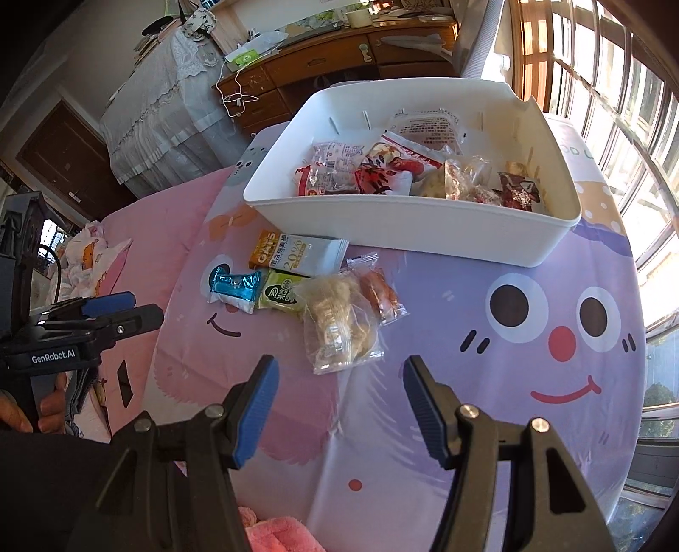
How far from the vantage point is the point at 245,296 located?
292mm

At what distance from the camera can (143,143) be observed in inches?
47.16

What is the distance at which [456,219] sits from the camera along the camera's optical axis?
177 mm

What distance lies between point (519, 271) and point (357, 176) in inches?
7.38

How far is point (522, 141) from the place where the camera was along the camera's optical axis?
0.794ft

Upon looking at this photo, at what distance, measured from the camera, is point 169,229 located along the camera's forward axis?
0.726 metres

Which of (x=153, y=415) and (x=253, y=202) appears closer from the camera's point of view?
(x=253, y=202)

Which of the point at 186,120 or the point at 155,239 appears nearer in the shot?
the point at 155,239

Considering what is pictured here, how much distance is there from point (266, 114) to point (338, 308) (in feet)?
4.431

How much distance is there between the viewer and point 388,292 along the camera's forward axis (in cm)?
23.0

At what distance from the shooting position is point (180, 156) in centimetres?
130.0

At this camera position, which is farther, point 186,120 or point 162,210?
point 186,120

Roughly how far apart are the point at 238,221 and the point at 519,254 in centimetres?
38.0

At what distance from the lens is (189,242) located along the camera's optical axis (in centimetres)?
63.5

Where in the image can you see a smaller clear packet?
[378, 289]

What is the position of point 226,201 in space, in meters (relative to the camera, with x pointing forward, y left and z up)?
(0.419, 0.208, 0.166)

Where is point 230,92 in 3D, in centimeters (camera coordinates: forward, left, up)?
(93.5, 56.1, 101.6)

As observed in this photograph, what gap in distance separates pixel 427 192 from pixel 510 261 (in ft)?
0.357
